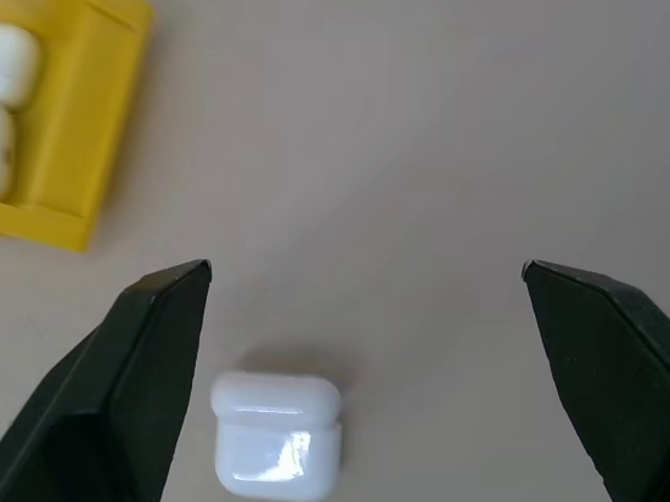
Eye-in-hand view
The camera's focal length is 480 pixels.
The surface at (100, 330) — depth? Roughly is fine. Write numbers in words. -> Sixty-seven millimetres.
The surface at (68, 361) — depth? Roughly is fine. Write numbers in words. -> Sixty-four millimetres.
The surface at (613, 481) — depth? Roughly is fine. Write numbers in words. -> Seventy-four millimetres.
